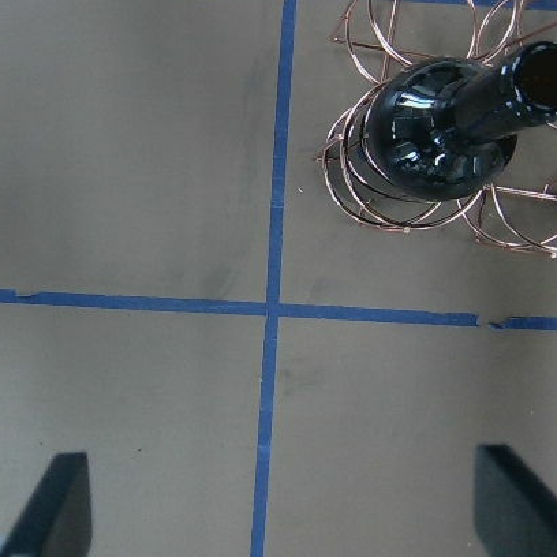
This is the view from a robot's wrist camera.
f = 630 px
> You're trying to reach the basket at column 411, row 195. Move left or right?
right
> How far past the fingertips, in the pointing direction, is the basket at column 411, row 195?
around 170 mm
